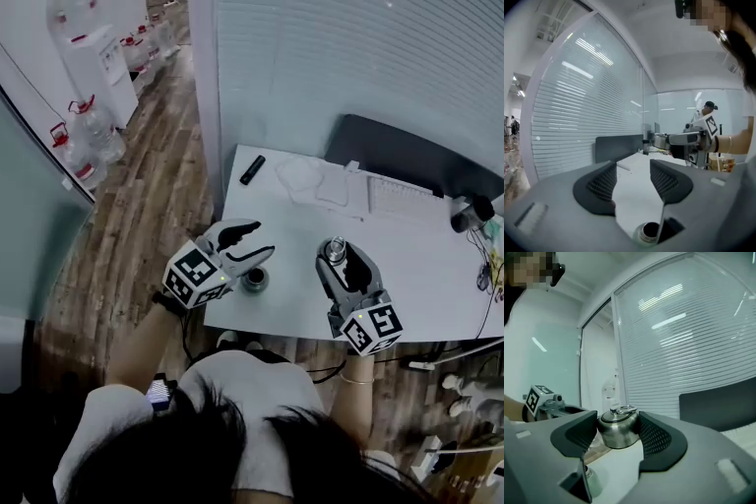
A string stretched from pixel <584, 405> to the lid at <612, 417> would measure one hundred sixty-three centimetres.
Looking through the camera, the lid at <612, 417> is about nine centimetres away.
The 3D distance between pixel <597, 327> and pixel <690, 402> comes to two hundred fifty-seven centimetres.
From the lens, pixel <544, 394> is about fourteen centimetres away.
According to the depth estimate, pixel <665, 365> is forty-nine centimetres from the camera.
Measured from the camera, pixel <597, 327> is one hundred ninety-seven centimetres away.
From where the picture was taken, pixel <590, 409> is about one hundred forty-nine centimetres away.
